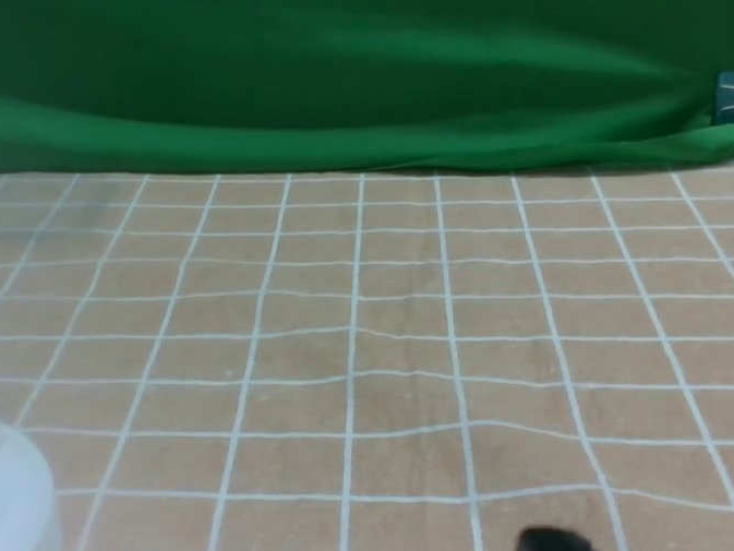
In terms of distance to the camera, between point 74,350 and point 417,243 the larger belongs to point 417,243.
Between point 397,182 and point 733,320, the one that comes first in depth is point 733,320.
The camera is separated from point 394,362 by 0.469 meters.
